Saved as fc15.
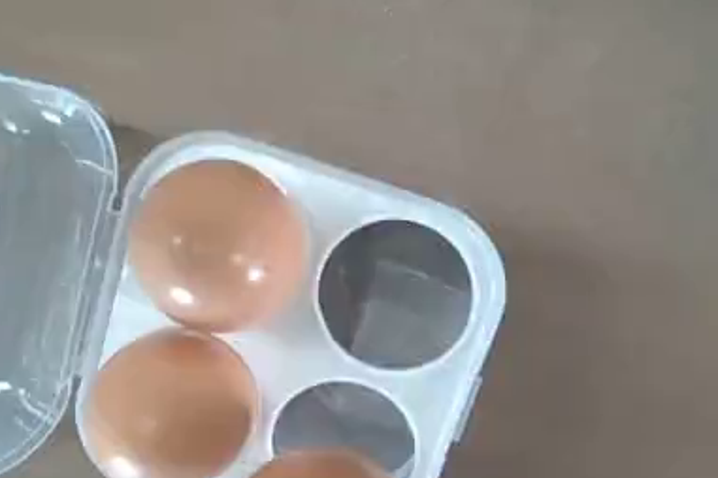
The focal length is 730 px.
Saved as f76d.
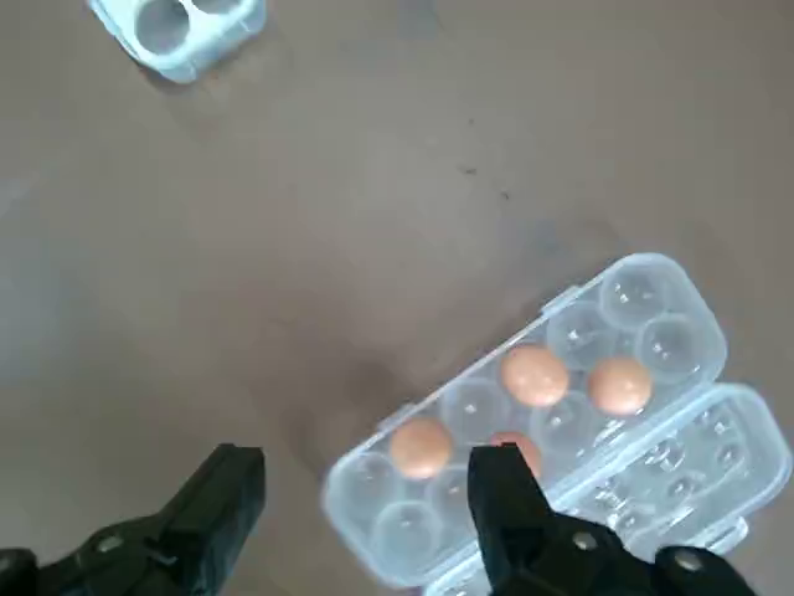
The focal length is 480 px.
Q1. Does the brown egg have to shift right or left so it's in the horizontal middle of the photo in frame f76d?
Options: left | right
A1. left

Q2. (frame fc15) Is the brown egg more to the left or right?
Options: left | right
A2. left

